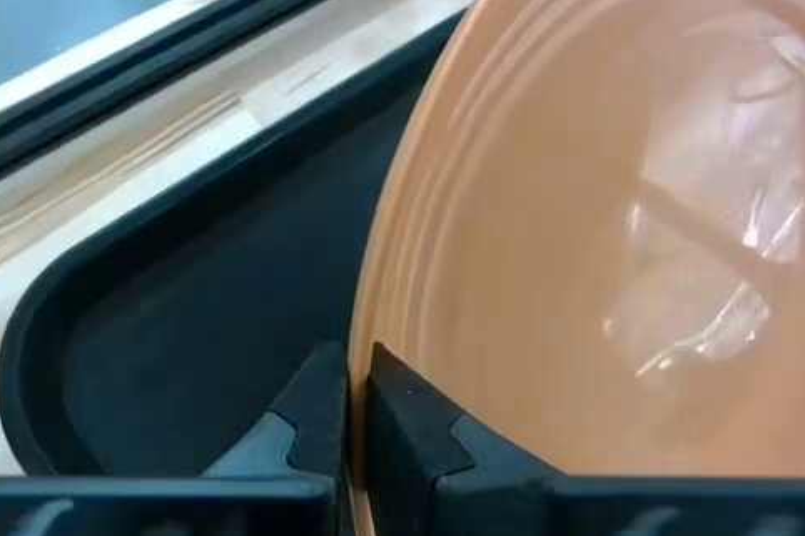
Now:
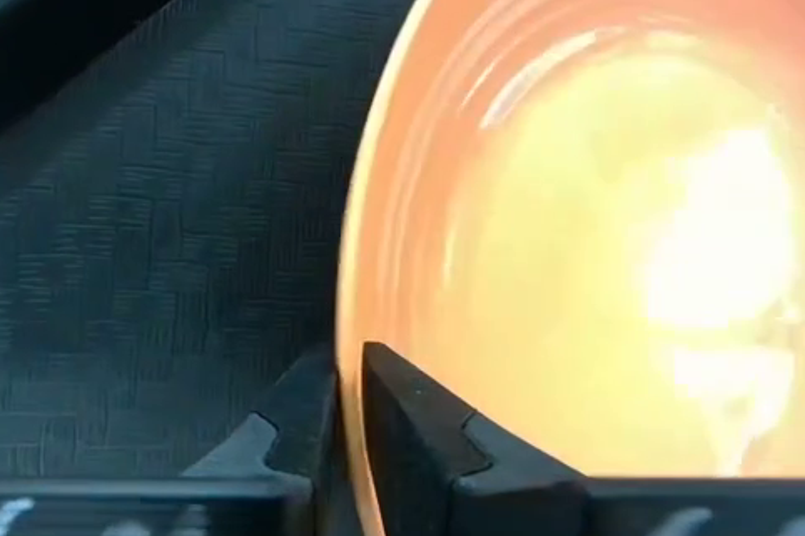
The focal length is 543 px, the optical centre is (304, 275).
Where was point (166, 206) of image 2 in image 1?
[266, 283]
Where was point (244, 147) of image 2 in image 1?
[308, 257]
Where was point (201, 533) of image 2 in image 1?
on the gripper
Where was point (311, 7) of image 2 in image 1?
[347, 190]
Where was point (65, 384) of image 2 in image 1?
[204, 372]
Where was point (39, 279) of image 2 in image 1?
[198, 314]
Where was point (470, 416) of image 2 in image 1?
on the gripper
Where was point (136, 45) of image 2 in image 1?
[259, 203]
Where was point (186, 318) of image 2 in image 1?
[271, 343]
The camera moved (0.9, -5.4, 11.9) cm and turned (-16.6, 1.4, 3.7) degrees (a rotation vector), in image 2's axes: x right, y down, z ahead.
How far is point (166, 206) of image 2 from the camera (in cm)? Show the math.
Match in image 1: (266, 283)
Lens distortion: small
Corrected for the turn = (266, 283) rotated by (16.6, -1.4, -3.7) degrees = (246, 125)
Parallax in y = 125 − 206 = -81 px
Pixels from centre = 125 − 275 = -150 px
Depth = (focal length × move down − pixels from centre × move ahead) ÷ parallax = (543 × (-5.4) − (-150) × 11.9) ÷ (-81) = (-2932.2 − (-1785)) ÷ (-81) = -1147.2 ÷ (-81) = 14.2 cm
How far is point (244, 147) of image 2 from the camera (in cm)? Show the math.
Match in image 1: (308, 257)
Lens distortion: small
Corrected for the turn = (308, 257) rotated by (16.6, -1.4, -3.7) degrees = (288, 94)
Parallax in y = 94 − 147 = -53 px
Pixels from centre = 94 − 275 = -181 px
Depth = (focal length × move down − pixels from centre × move ahead) ÷ parallax = (543 × (-5.4) − (-181) × 11.9) ÷ (-53) = (-2932.2 − (-2153.9)) ÷ (-53) = -778.3 ÷ (-53) = 14.7 cm
